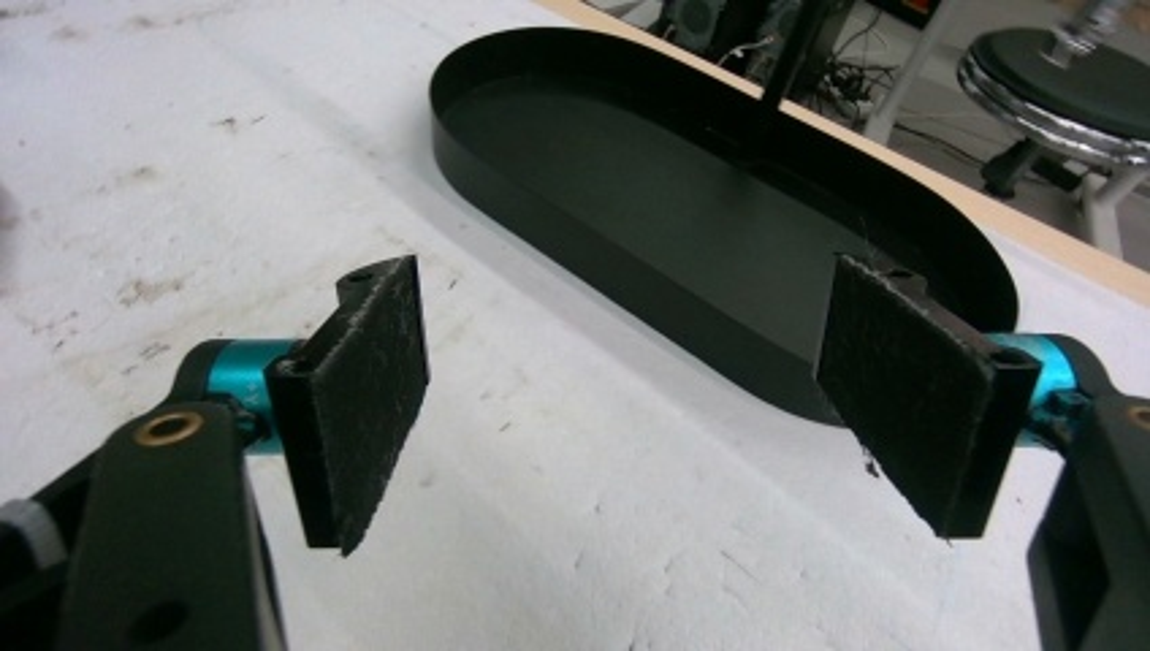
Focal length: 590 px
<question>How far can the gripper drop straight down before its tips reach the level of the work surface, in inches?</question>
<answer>3.7 inches</answer>
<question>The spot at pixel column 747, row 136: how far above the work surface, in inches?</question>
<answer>0.7 inches</answer>
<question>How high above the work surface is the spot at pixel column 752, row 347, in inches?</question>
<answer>0.9 inches</answer>
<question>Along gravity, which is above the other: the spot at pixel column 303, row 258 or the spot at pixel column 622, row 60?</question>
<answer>the spot at pixel column 622, row 60</answer>
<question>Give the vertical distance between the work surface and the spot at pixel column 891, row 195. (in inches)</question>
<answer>0.9 inches</answer>
